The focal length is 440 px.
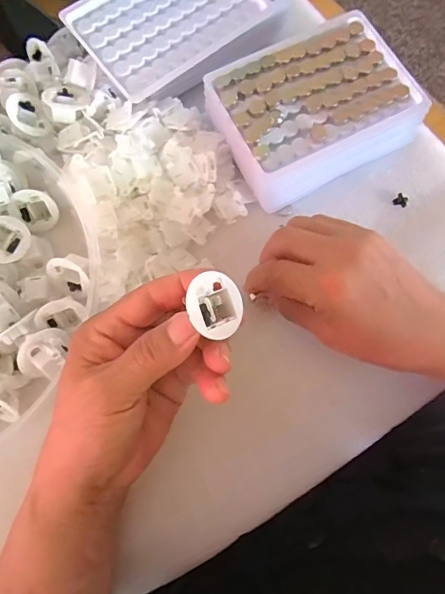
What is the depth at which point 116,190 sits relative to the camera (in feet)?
0.996

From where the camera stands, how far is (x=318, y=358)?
0.950 feet

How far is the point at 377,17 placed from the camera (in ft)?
4.156

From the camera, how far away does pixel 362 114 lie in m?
0.298

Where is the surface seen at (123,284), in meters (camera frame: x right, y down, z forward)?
(-0.067, -0.009, 0.298)

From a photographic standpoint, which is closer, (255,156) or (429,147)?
(255,156)

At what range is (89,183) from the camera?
29.8 cm

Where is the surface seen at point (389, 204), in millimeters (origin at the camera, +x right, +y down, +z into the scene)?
(124, -68, 321)

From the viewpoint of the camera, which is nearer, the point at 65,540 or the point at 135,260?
the point at 65,540

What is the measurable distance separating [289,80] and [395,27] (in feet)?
3.993

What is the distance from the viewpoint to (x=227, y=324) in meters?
0.215

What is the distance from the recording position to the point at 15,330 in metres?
0.280

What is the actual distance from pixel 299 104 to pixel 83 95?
0.526ft

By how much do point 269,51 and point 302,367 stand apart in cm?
22.6

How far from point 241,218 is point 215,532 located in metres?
0.210

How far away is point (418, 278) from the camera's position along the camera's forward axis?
25.2 cm

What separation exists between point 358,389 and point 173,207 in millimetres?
178

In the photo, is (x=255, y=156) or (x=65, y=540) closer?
(x=65, y=540)

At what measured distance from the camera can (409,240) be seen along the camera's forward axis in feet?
1.025

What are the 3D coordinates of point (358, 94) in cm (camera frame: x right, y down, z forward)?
(9.4, -14.0, 30.3)

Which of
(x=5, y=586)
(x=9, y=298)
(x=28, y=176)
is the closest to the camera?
(x=5, y=586)

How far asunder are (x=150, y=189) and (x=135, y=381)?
15.5 cm

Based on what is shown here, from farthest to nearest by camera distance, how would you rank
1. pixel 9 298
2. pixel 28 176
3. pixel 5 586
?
pixel 28 176
pixel 9 298
pixel 5 586
